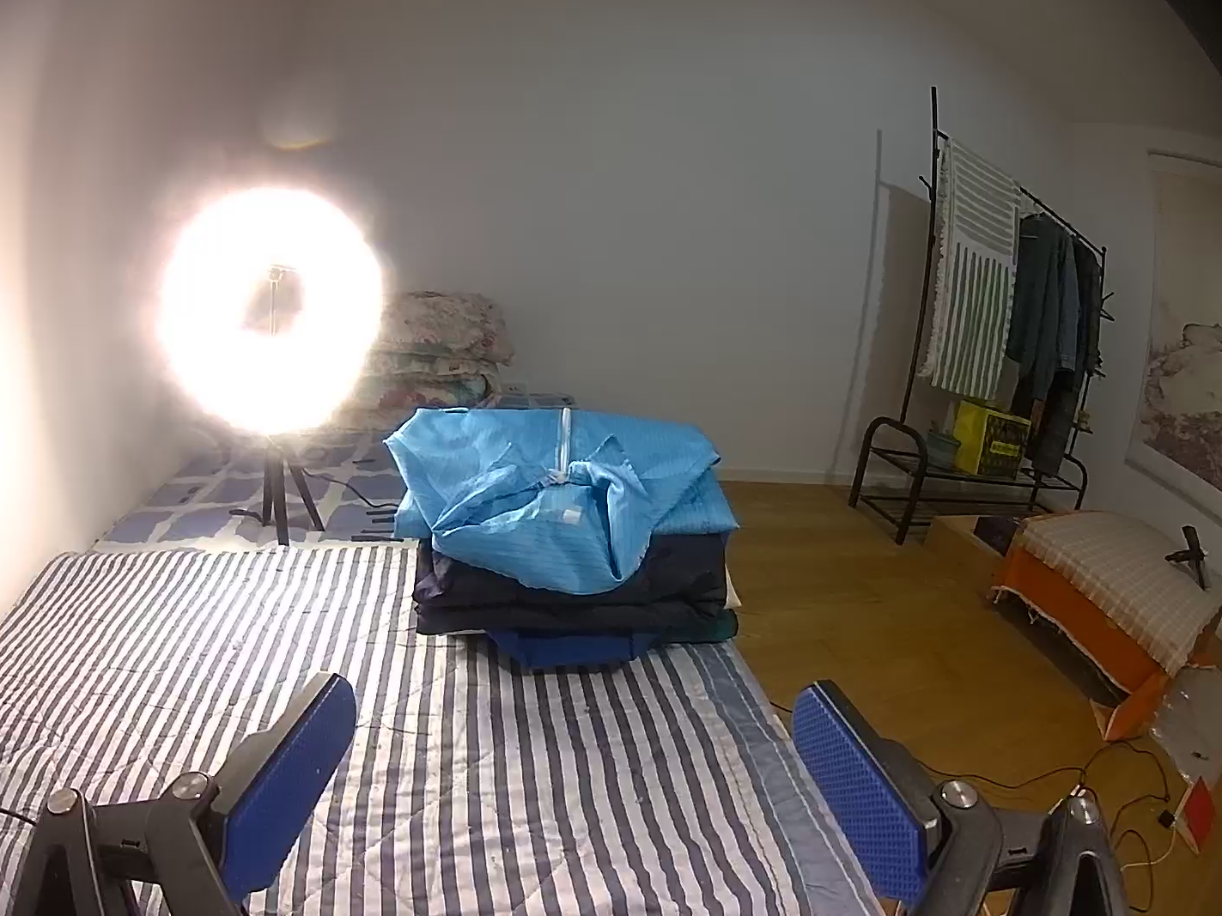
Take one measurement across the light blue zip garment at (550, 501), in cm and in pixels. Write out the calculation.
Real size: about 29.7 cm
Opposite edges: (404, 501), (726, 501)
Apparent size = 726 - 404 = 322 px
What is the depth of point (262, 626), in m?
0.532
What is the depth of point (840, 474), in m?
2.107
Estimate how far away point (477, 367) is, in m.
1.210
